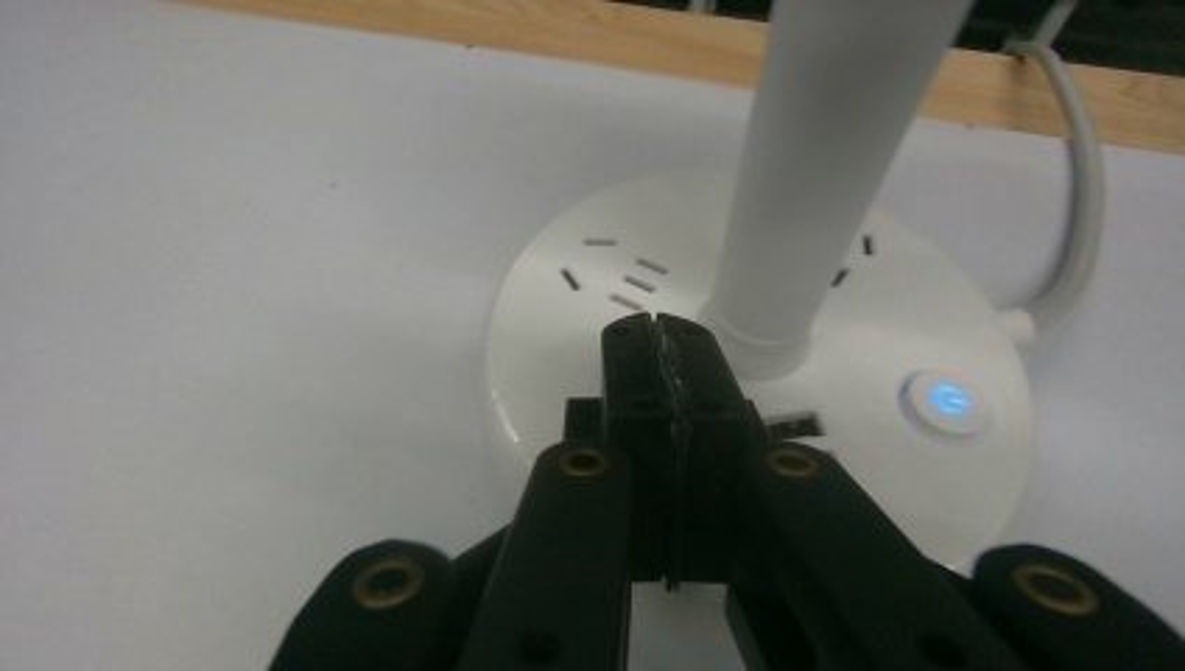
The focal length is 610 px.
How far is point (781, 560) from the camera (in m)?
0.062
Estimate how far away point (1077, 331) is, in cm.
17.2
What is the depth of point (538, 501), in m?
0.065
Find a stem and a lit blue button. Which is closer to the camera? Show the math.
Stem: pixel (825, 155), depth ≈ 8.6 cm
Lit blue button: pixel (943, 398), depth ≈ 12.2 cm
Depths: 8.6 < 12.2
Closer to the camera: stem
